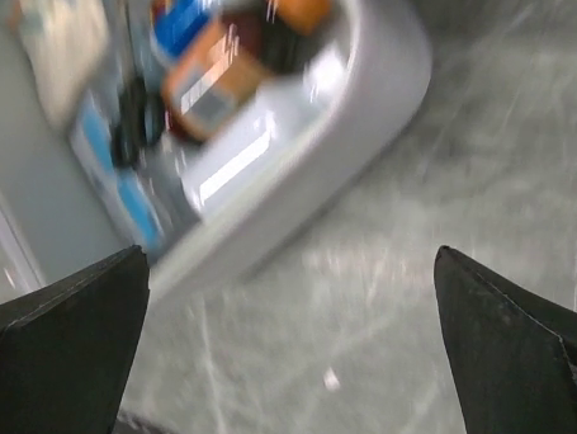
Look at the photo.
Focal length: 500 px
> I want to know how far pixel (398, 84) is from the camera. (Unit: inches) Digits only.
7.6
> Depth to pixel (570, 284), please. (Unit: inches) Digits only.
8.3
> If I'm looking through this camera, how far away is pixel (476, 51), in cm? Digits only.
21.8
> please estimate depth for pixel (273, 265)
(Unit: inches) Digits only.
11.4
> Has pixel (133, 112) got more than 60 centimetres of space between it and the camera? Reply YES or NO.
NO
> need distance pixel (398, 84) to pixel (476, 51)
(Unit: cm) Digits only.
5.3
